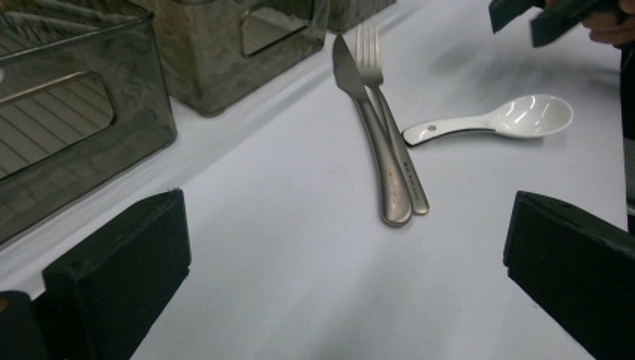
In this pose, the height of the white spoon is 2 cm.
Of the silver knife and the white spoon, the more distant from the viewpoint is the white spoon.
